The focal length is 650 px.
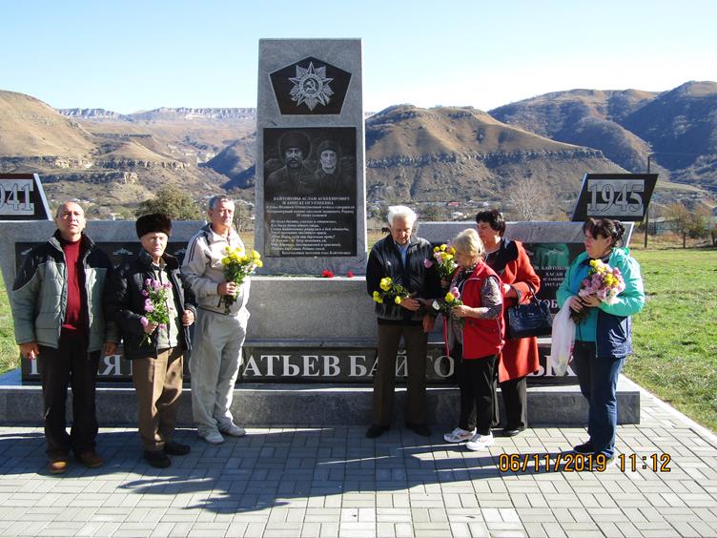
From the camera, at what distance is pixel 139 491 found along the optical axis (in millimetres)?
4430

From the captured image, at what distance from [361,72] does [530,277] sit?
2.64 metres

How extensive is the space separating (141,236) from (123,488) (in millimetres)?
1762

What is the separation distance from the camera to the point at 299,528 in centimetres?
390

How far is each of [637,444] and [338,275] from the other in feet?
10.1

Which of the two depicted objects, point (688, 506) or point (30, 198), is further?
point (30, 198)

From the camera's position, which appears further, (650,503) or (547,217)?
(547,217)

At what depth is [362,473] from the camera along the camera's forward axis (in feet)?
15.5

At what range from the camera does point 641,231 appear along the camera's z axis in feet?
157

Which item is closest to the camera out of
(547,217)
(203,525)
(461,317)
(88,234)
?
(203,525)

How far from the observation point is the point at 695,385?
7.24 meters

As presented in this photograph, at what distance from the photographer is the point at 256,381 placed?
5879mm

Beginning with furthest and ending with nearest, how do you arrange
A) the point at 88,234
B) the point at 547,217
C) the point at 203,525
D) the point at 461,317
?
the point at 547,217, the point at 88,234, the point at 461,317, the point at 203,525

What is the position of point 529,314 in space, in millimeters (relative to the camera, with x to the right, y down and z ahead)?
(1349, 357, 5152)

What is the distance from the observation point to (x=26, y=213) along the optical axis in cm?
604

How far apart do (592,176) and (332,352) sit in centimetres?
286

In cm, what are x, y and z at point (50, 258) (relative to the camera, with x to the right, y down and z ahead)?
(-216, -7, 458)

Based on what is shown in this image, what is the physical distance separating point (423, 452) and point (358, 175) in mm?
2742

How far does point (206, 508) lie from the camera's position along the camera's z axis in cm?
417

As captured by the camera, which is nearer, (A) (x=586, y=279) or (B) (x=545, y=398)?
(A) (x=586, y=279)

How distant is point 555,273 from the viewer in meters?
6.19

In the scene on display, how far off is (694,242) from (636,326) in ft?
111

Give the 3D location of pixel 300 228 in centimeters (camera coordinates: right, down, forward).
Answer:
(-58, -40, 652)
